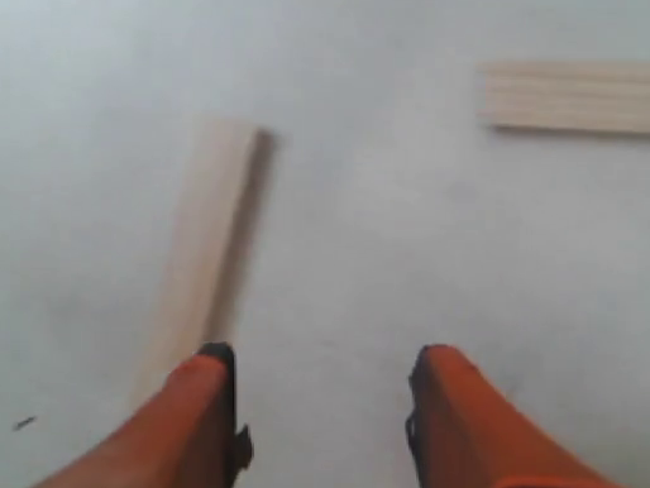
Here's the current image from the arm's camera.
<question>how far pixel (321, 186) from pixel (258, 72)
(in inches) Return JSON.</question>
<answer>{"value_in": 1.5}</answer>
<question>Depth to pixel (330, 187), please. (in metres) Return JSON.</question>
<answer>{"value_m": 0.176}</answer>
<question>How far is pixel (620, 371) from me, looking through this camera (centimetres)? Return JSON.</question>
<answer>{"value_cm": 16.4}</answer>
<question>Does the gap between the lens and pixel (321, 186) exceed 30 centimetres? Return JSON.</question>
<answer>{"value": false}</answer>
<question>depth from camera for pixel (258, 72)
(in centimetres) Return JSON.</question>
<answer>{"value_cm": 17.9}</answer>
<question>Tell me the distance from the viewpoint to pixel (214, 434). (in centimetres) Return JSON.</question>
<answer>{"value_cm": 9.8}</answer>
